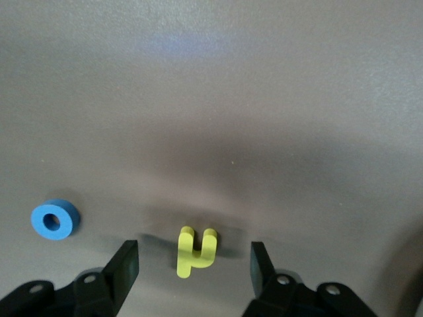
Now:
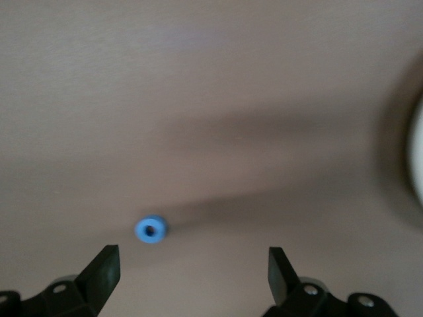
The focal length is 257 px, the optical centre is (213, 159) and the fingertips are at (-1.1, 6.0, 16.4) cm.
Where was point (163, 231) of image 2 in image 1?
[69, 227]
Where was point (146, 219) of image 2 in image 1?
[52, 205]
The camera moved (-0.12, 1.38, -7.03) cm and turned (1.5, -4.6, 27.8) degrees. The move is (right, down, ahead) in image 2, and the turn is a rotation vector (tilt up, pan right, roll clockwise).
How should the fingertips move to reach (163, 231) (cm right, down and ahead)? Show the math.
Match in image 1: (69, 227)
Lens distortion: small
Without the rotation = (69, 227) rotated by (-1.5, 4.6, -27.8) degrees = (141, 285)
Disparity in y = 285 − 231 = 54 px
Pixels from centre = 285 − 159 = 126 px
Depth = (focal length × move down − pixels from centre × move ahead) ÷ disparity = (257 × 1.38 − 126 × (-7.03)) ÷ 54 = (354.66 − (-885.78)) ÷ 54 = 1240.44 ÷ 54 = 23.0 cm
Right of the camera = (x − centre x) × depth ÷ focal length = (163 − 213) × 23.0 ÷ 257 = -4.5 cm
Down from the camera = (y − centre y) × depth ÷ focal length = (231 − 159) × 23.0 ÷ 257 = 6.4 cm
From the fingertips = (right, down, depth) − fingertips = (-4.5, 6.4, 23.0) − (-1.1, 6.0, 16.4) = (-3.4, 0.4, 6.6) cm
Would the fingertips close on that exact spot? no
